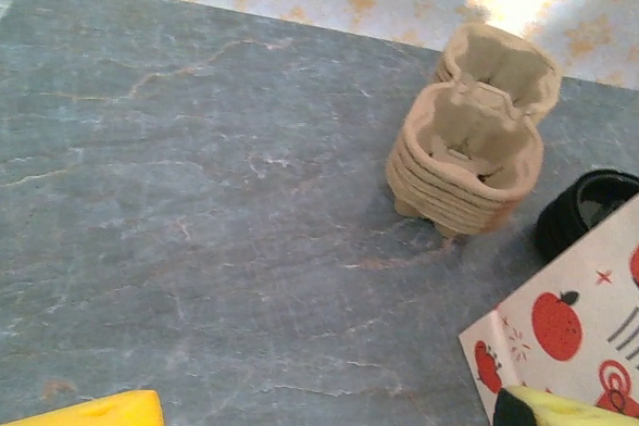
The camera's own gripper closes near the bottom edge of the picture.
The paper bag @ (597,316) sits 17 cm from the gripper's fingertips.
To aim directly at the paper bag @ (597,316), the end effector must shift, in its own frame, down.
